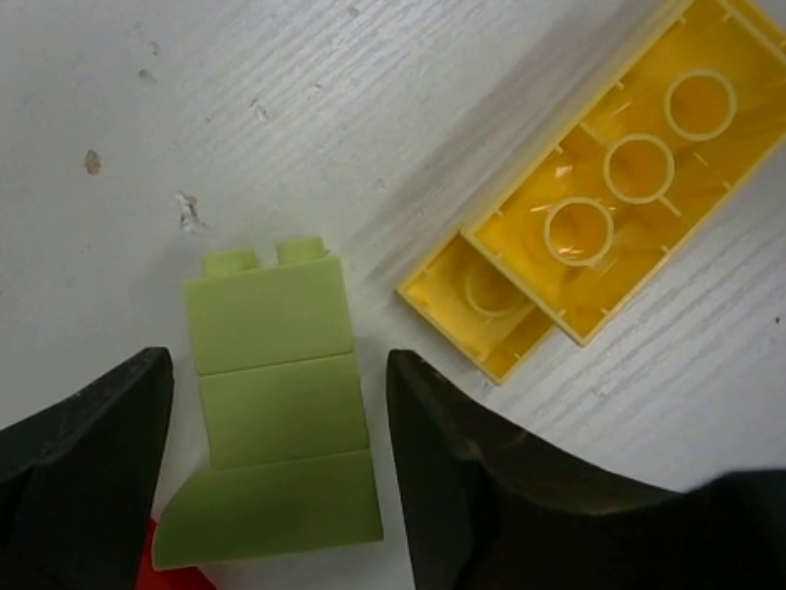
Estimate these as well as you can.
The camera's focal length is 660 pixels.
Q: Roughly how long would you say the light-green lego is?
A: 0.030 meters
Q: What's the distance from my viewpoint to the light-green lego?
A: 0.127 meters
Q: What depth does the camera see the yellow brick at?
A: 0.123 meters
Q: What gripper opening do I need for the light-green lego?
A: 0.018 meters
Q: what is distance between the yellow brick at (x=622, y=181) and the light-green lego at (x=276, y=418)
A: 0.079 meters
